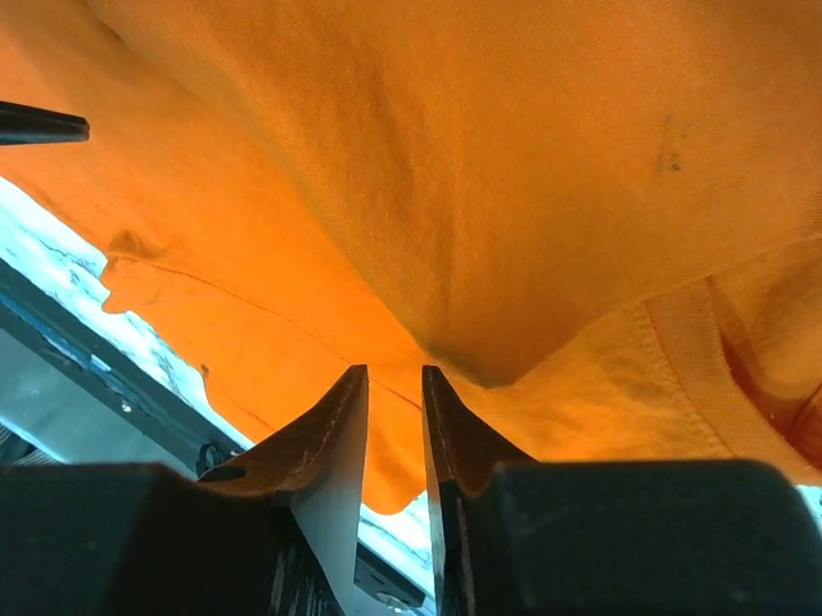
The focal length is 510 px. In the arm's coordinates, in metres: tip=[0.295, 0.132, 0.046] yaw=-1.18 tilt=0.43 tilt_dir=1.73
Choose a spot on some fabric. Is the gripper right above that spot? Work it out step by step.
Fabric: at (552, 199)
Going straight down, the gripper lands at: (427, 321)
Error right in the image ≈ 0.032 m
Error up in the image ≈ 0.055 m
Image right, in the arm's axes = (cos(yaw), sin(yaw)) = (cos(-1.18), sin(-1.18)) = (0.381, -0.925)
Image up, in the arm's axes = (-sin(yaw), cos(yaw)) = (0.925, 0.381)
Move = error right × image right + error up × image up = 0.032 × (0.381, -0.925) + 0.055 × (0.925, 0.381) = (0.063, -0.009) m
Target = tip + move = (0.295, 0.132) + (0.063, -0.009) = (0.358, 0.123) m
Length of the move = √(0.063² + (-0.009)²) = 0.064 m
Lined up (within 0.02 m)? 0.064 ≥ 0.02, so no
